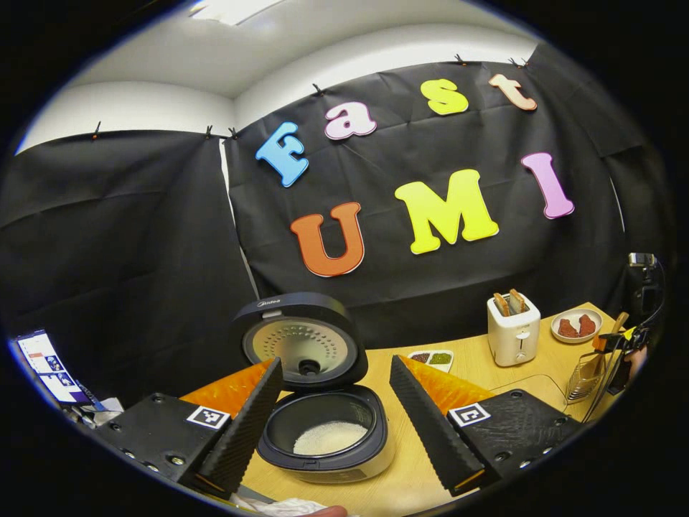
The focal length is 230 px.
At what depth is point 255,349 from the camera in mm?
342

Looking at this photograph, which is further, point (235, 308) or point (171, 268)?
point (235, 308)

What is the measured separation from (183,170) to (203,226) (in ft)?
1.111

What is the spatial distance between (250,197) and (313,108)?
0.616 metres

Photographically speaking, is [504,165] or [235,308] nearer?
[504,165]

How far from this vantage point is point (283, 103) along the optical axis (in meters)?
1.031

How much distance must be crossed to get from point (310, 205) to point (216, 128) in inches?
36.11

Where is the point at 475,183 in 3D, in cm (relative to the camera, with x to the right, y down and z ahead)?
(47.3, -30.7, 68.7)

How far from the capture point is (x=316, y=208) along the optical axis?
911mm

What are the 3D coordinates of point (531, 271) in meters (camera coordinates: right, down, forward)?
(0.677, 0.050, 0.623)

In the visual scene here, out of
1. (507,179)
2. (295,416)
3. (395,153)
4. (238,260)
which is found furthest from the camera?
(238,260)

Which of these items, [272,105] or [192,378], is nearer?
[192,378]

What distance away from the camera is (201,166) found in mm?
888

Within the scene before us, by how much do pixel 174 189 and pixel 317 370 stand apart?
3.225 feet

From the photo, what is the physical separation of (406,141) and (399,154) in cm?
7.4

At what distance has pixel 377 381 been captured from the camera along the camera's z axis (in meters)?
0.555

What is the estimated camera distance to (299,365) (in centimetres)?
36.2

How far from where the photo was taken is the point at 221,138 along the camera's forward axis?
100.8 cm

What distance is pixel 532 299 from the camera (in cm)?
62.4

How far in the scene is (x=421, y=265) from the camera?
30.49 inches

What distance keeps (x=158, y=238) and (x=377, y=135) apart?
1.014 meters

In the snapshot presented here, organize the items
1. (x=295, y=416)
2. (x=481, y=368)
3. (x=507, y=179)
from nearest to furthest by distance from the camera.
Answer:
(x=295, y=416), (x=481, y=368), (x=507, y=179)

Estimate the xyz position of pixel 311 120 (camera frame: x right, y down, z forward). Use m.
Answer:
(-0.160, -0.769, 0.929)
